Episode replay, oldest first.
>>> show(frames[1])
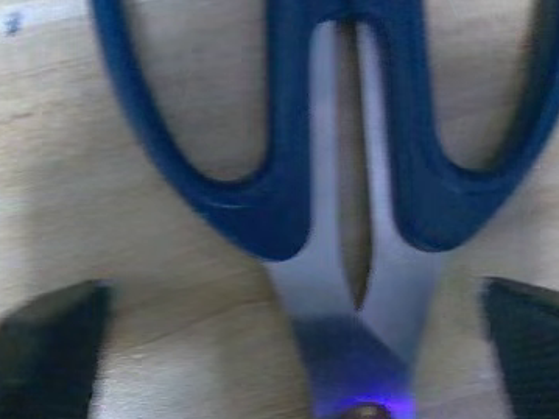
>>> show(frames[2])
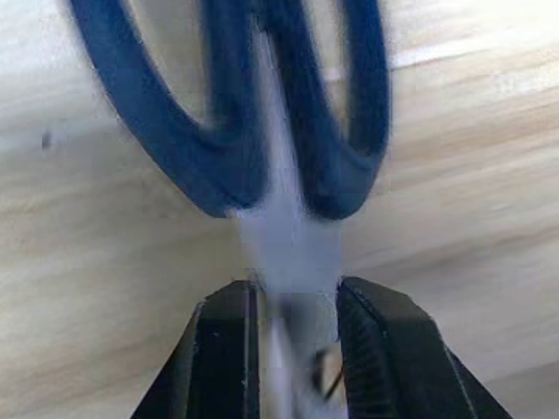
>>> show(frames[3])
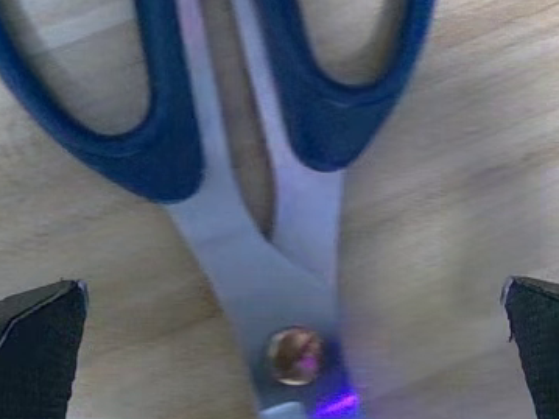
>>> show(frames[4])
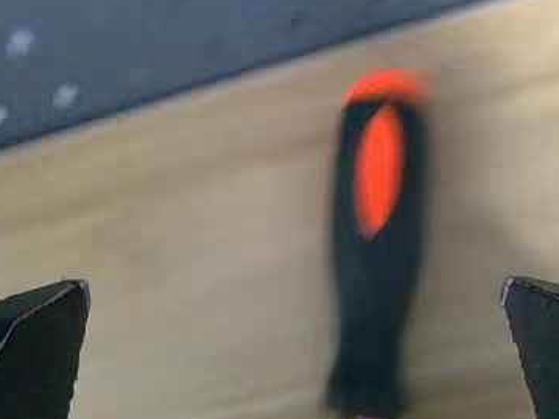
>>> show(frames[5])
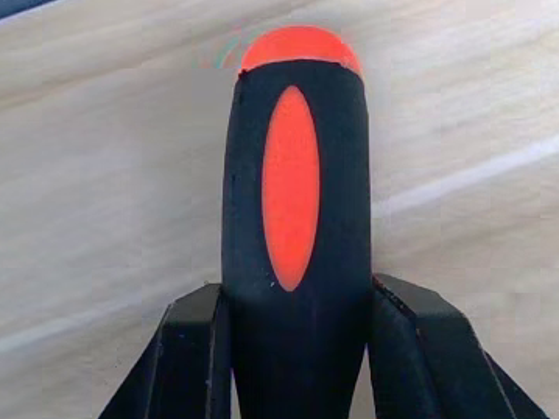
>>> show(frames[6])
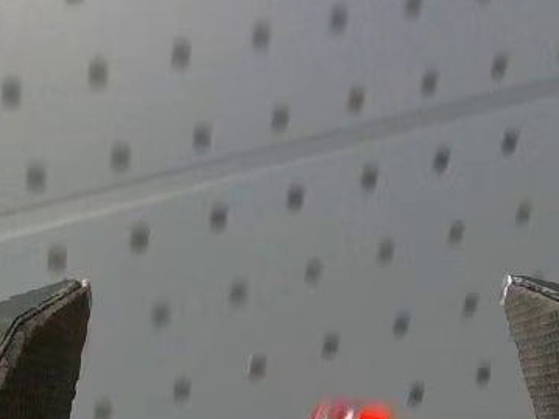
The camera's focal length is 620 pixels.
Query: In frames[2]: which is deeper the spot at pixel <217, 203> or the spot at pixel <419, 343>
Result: spot at pixel <217, 203>
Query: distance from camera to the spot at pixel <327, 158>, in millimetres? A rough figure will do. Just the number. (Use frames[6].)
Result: 228
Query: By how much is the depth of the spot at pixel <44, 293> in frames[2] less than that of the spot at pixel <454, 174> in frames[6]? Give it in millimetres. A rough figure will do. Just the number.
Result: 107
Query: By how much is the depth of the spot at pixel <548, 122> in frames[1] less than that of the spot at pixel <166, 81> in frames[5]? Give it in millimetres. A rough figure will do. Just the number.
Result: 46
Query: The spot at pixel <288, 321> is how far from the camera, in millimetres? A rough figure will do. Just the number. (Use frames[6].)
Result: 229
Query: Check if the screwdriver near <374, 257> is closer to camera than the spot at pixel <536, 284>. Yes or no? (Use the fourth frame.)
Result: No
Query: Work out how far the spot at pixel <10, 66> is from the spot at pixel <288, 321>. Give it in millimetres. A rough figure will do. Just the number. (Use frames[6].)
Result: 132
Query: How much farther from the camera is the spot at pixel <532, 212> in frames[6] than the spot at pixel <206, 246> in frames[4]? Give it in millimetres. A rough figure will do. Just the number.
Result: 87
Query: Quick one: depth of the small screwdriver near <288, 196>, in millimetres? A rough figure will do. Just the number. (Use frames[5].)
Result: 93
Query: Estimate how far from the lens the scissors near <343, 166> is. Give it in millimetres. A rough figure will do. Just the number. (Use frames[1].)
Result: 105
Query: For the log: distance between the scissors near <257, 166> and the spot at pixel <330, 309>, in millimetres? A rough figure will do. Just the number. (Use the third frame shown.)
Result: 28
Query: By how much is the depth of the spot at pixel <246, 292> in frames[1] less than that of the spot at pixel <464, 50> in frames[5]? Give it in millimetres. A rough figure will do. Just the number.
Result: 44
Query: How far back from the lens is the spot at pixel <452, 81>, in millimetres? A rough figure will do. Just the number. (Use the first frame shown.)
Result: 111
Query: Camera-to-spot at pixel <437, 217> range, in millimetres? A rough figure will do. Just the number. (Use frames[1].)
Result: 99
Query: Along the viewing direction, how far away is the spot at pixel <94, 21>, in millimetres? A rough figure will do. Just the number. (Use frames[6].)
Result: 207
